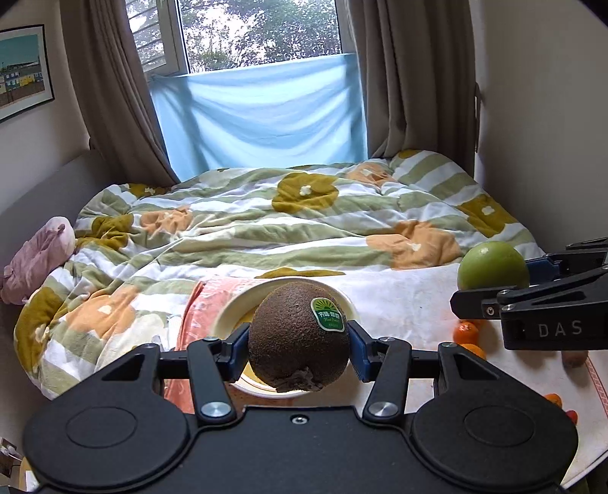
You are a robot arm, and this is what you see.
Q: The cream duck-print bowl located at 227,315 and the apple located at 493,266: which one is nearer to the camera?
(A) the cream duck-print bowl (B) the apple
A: (B)
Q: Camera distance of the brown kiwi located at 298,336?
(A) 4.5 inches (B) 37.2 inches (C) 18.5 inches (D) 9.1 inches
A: (A)
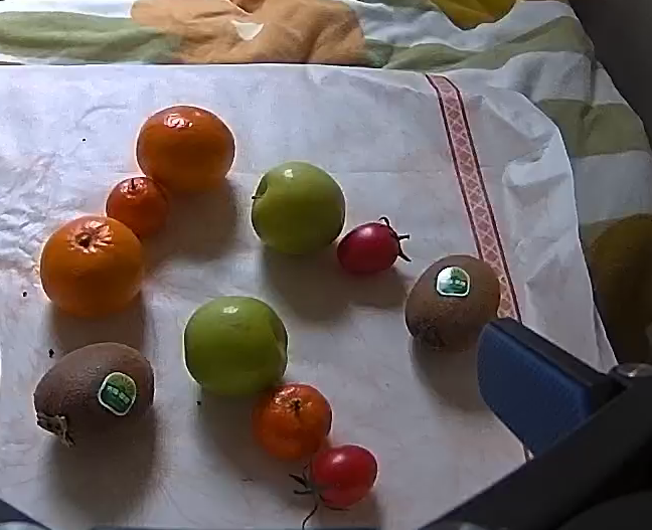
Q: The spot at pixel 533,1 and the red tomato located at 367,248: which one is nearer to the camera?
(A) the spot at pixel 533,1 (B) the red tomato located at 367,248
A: (B)
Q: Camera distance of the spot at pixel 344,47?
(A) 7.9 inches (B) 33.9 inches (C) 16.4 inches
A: (B)
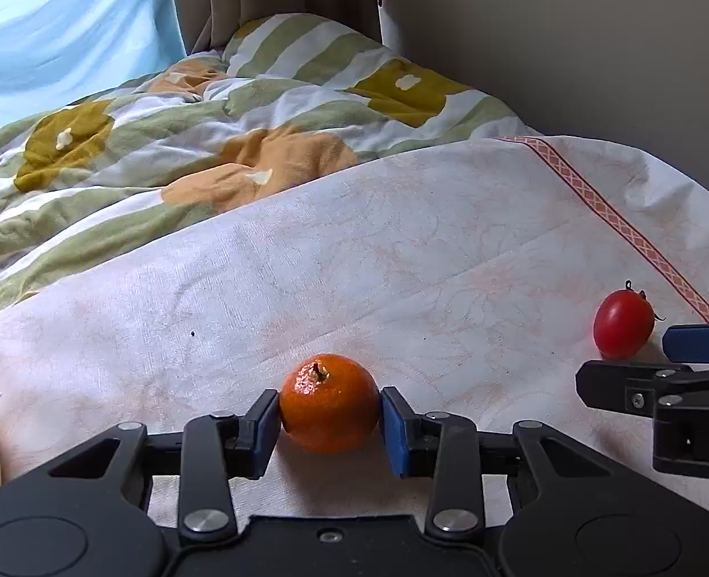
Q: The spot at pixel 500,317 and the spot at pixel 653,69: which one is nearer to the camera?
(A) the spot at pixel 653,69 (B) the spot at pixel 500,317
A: (B)
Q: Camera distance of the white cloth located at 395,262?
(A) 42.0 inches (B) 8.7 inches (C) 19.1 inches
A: (B)
